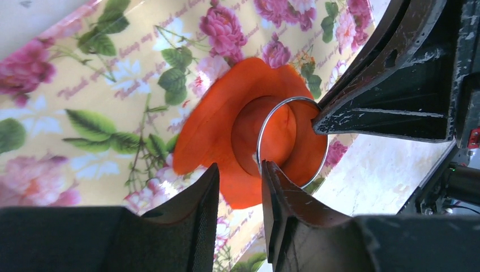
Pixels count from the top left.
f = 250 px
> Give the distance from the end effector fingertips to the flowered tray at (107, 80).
9.2 cm
